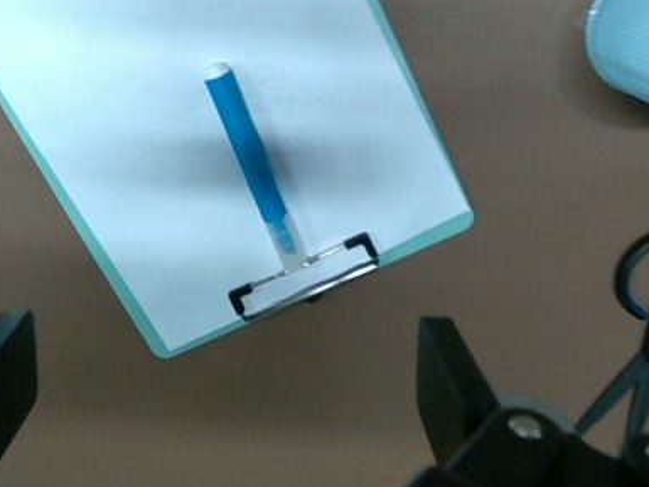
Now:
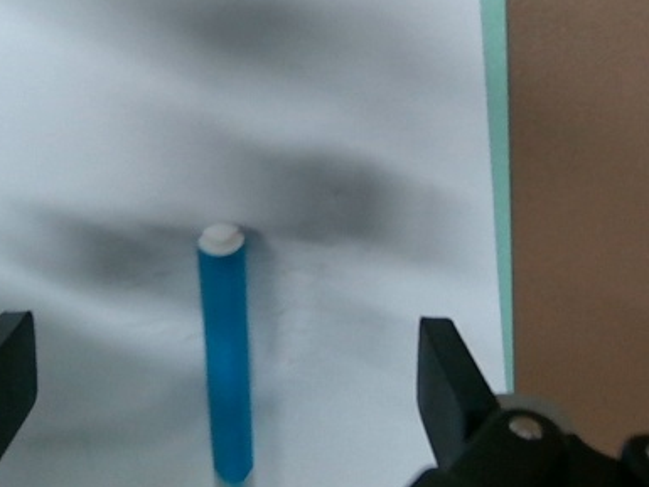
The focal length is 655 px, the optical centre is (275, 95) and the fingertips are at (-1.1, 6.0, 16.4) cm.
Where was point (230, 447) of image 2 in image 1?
[264, 195]
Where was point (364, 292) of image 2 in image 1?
[314, 82]
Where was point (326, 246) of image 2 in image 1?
[280, 60]
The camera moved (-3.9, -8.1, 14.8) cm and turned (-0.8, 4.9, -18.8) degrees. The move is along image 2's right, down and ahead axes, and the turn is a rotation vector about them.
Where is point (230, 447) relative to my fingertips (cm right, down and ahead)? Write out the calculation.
Match in image 1: (264, 195)
Lens distortion: small
With the camera's turn undone = (264, 195) rotated by (0.8, -4.9, 18.8) degrees = (178, 168)
Disparity in y = 168 - 447 = -279 px
Pixels from centre = 168 - 95 = 73 px
Depth = (focal length · move down - pixels from centre · move ahead) / disparity = (655 · (-8.1) - 73 · 14.8) / (-279) = (-5305.5 - 1080.4) / (-279) = -6385.9 / (-279) = 22.9 cm
Right of the camera = (x - centre x) · depth / focal length = (230 - 275) · 22.9 / 655 = -1.6 cm
Down from the camera = (y - centre y) · depth / focal length = (447 - 95) · 22.9 / 655 = 12.3 cm
Offset = (right, down, depth) - fingertips = (-1.6, 12.3, 22.9) - (-1.1, 6.0, 16.4) = (-0.5, 6.3, 6.5) cm
Would the fingertips close on that exact spot? no
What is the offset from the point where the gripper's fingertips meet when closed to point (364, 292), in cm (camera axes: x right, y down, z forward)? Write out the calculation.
Match in image 1: (314, 82)
Lens distortion: small
With the camera's turn undone = (314, 82) rotated by (0.8, -4.9, 18.8) degrees = (263, 77)
Disparity in y = 77 - 292 = -215 px
Pixels from centre = 77 - 95 = -18 px
Depth = (focal length · move down - pixels from centre · move ahead) / disparity = (655 · (-8.1) - (-18) · 14.8) / (-215) = (-5305.5 - (-266.4)) / (-215) = -5039.1 / (-215) = 23.4 cm
Right of the camera = (x - centre x) · depth / focal length = (364 - 275) · 23.4 / 655 = 3.2 cm
Down from the camera = (y - centre y) · depth / focal length = (292 - 95) · 23.4 / 655 = 7.0 cm
Offset = (right, down, depth) - fingertips = (3.2, 7.0, 23.4) - (-1.1, 6.0, 16.4) = (4.3, 1.0, 7.0) cm
Would the fingertips close on that exact spot? no
